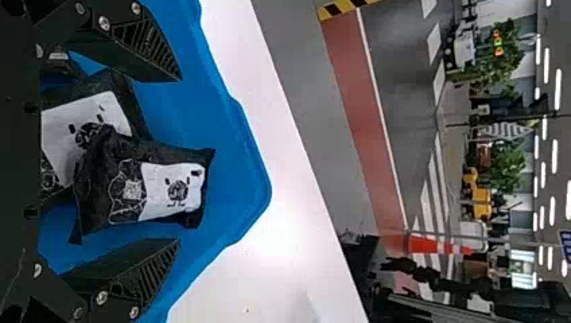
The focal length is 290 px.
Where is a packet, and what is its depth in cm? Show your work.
Location: (158, 187)
Edges: (76, 181), (203, 202)
Apparent size = √((203 - 76)² + (202 - 181)²) = 129 px
Physical size ≈ 11.3 cm
Distance from the camera = focal length × physical size / apparent size = 290 × 11.3 / 129 = 25.4 cm
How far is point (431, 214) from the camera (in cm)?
532.6
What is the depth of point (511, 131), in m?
9.327
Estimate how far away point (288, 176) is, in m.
0.488
